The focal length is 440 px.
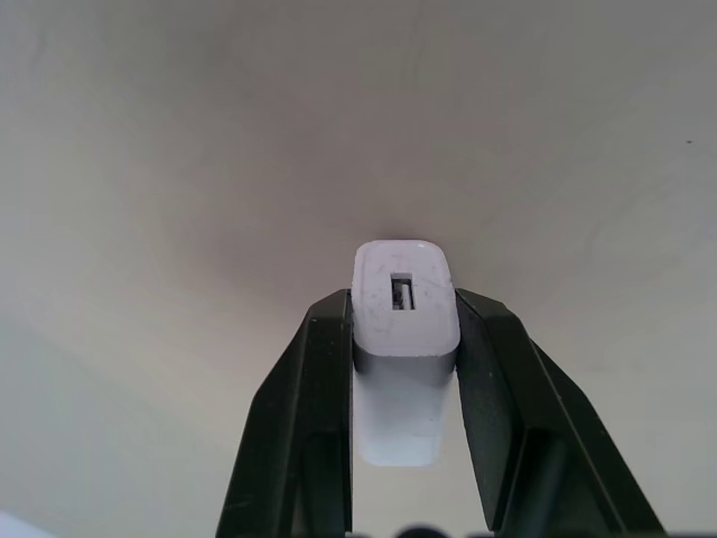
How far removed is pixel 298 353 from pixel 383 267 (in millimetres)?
37

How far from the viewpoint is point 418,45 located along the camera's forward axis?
80mm

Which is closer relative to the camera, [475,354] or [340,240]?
[475,354]

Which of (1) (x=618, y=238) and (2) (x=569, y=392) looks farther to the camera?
(1) (x=618, y=238)

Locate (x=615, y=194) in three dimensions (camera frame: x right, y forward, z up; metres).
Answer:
(0.056, 0.094, 0.017)

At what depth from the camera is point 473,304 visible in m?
0.088

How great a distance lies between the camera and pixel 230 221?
4.36 inches

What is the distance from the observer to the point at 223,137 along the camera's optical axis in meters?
0.096

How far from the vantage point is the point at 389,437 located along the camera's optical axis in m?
0.104

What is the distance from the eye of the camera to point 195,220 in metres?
0.112

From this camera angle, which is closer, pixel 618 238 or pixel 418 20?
pixel 418 20

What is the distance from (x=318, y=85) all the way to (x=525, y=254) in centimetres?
6.0

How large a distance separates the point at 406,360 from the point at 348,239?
0.035 m

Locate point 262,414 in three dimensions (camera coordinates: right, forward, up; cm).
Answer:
(-1.4, 6.6, -2.1)

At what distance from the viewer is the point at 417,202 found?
9.9cm

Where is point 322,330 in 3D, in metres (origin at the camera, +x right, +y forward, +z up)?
(-0.006, 0.078, -0.010)

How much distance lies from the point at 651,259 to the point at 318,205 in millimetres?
79

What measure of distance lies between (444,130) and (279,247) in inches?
1.95

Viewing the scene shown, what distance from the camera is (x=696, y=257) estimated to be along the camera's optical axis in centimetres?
10.0

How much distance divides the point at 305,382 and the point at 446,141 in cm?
5.6

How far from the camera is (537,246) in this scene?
102 mm
